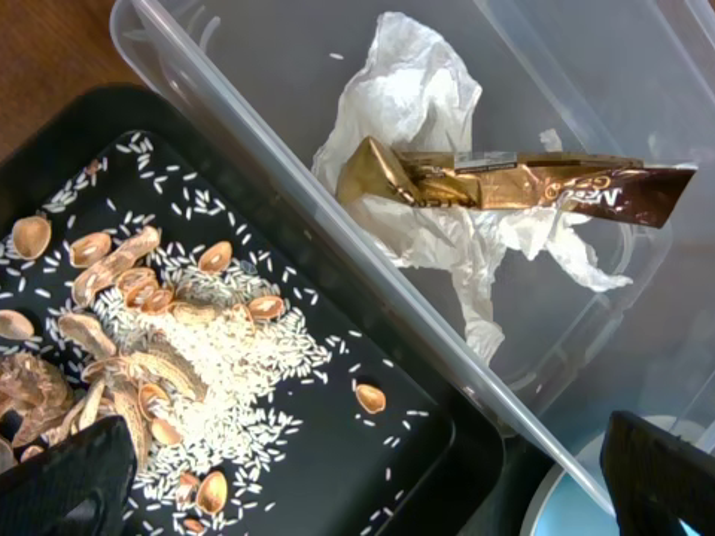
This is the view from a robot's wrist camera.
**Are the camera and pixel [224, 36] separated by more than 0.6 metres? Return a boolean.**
False

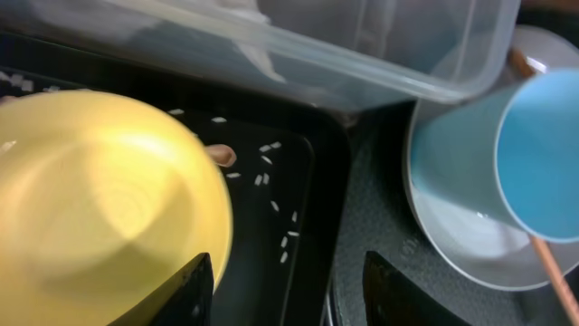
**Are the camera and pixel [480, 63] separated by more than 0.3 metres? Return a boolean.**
False

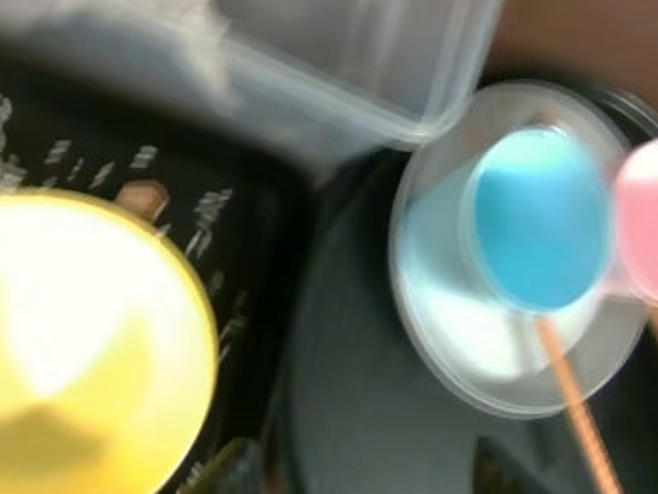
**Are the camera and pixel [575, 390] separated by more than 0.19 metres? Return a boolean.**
True

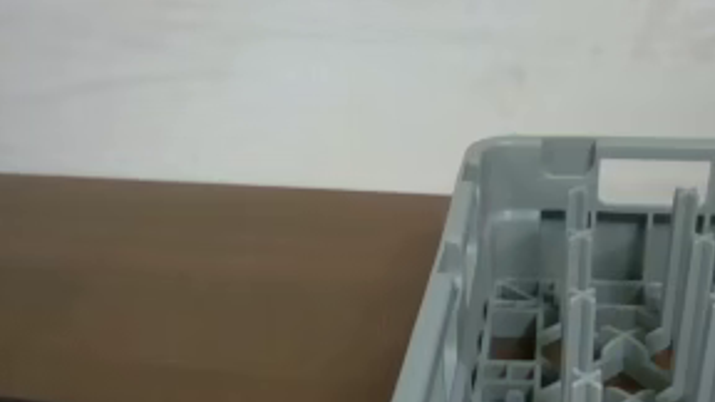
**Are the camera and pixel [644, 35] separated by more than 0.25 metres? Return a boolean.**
True

